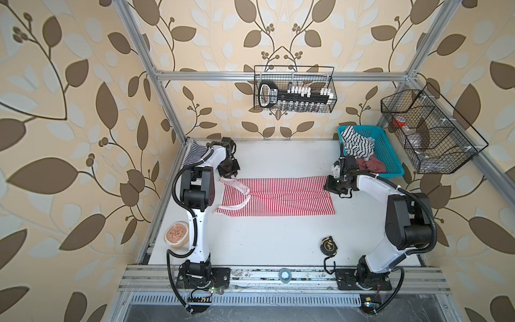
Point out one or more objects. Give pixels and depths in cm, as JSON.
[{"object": "black white tool rack", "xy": [293, 98], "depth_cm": 85.7}, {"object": "aluminium front rail", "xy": [132, 278], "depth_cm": 76.8}, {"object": "small tape roll on rail", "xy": [285, 275], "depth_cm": 76.5}, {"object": "red cap plastic bottle", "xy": [412, 135], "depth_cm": 71.5}]
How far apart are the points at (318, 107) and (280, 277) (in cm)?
72.5
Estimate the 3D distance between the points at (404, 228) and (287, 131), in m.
0.84
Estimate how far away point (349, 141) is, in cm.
113.7
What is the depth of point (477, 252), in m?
0.64
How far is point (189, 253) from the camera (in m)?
0.65
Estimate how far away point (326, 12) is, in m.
0.76
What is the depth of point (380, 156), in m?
1.10
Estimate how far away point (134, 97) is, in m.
0.82
